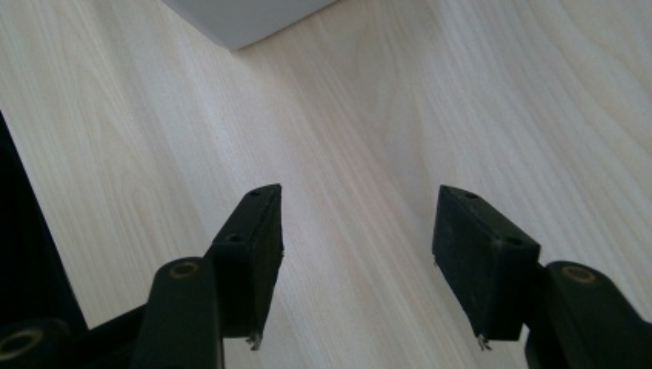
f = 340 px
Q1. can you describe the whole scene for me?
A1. two black gripper fingers reach in from the bottom of the view, over a light surface with wood grain. the corner of a plain grey object pokes in at the top, and there's a dark area along the left edge.

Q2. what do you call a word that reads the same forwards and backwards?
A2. a palindrome

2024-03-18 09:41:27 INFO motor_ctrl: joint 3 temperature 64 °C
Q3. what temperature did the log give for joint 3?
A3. the log gives 64 °C for joint 3.

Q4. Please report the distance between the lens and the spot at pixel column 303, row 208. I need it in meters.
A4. 0.21 m.

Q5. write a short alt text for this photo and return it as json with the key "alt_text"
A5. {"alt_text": "open black gripper jaws above a pale wood-grain surface"}

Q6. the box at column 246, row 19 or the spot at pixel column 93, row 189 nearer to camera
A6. The box at column 246, row 19.

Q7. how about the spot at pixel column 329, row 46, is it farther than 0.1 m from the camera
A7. Yep.

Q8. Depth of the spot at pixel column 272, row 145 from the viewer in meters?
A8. 0.21 m.

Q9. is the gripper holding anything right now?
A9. no, there's nothing between its jaws.

